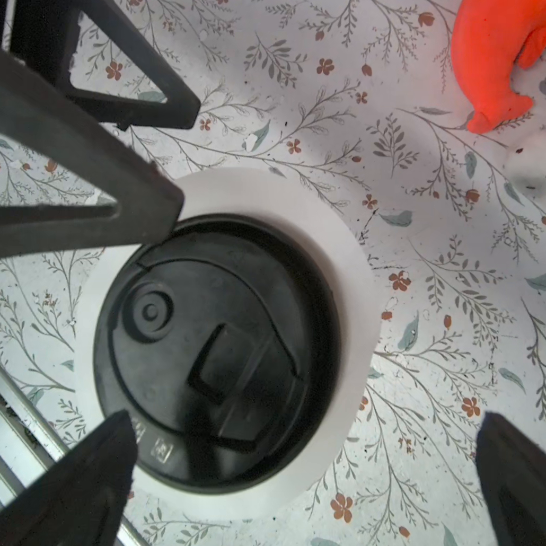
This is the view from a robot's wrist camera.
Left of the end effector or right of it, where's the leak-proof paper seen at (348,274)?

Right

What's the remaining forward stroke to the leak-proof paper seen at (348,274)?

5.1 centimeters

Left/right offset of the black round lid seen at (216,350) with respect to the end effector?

3.1 centimeters left

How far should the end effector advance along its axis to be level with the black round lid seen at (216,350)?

2.6 centimeters

